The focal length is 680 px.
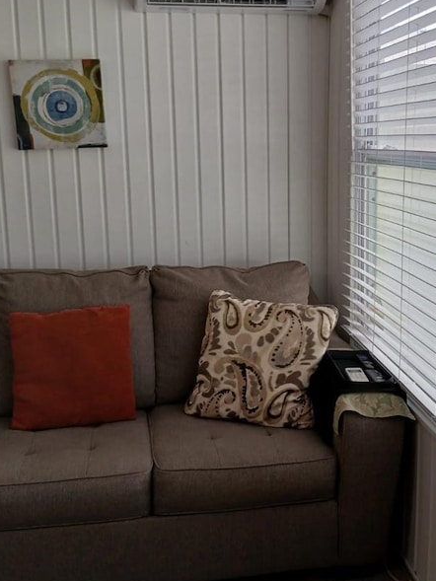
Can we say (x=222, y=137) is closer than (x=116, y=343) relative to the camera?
No

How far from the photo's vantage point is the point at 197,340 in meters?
2.65

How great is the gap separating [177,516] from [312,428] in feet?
1.84

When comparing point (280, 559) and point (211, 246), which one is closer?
point (280, 559)

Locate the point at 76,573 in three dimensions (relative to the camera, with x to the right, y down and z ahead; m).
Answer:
(-0.43, 0.86, 2.16)

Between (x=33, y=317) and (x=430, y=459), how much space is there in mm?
1459

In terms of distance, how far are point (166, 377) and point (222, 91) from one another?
4.10 feet

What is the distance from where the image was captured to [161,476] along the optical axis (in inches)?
84.7

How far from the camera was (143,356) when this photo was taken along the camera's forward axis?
2.64 m

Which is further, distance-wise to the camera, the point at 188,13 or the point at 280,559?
the point at 188,13

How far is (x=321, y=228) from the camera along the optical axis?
3.10 metres

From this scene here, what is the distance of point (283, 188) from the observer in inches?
120

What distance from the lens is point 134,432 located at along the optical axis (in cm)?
241

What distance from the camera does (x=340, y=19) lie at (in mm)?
2754

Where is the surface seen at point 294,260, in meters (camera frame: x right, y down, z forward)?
(0.34, -0.13, 2.99)

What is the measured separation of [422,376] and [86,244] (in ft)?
5.09

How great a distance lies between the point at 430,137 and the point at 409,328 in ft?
2.13

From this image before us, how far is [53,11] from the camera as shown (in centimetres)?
276

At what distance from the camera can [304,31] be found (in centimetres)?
292

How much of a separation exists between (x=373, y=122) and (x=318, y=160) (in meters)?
0.56

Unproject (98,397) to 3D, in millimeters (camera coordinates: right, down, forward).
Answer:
(-424, 376, 2469)
